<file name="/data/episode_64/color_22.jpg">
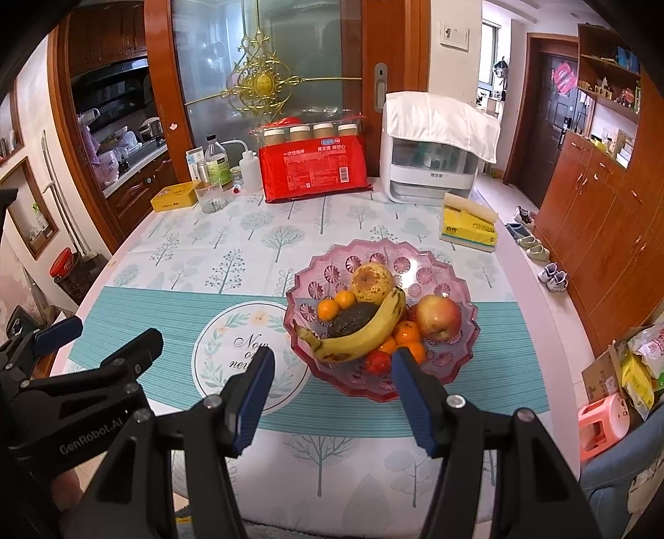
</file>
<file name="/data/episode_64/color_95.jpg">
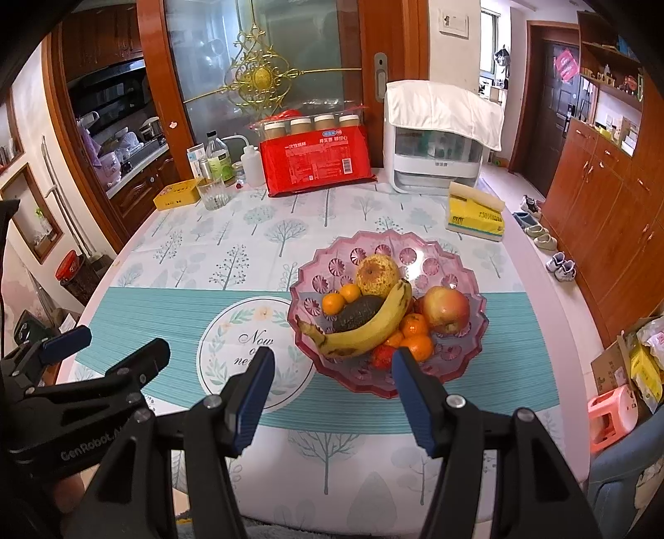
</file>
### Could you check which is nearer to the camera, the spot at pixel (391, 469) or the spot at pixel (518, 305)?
spot at pixel (391, 469)

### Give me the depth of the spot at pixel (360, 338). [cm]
29.8

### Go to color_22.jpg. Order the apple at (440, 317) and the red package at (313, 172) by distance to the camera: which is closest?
apple

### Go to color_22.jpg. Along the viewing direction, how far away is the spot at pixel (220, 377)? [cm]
34.4

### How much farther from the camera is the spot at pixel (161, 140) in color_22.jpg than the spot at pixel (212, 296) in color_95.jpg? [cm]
105.4

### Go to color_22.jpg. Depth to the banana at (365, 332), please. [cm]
31.4

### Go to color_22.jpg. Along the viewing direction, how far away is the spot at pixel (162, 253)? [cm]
55.1

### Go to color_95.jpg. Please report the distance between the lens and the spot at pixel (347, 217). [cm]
57.1

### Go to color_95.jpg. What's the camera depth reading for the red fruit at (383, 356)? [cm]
29.6

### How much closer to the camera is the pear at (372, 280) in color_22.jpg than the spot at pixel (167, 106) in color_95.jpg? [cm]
19.9

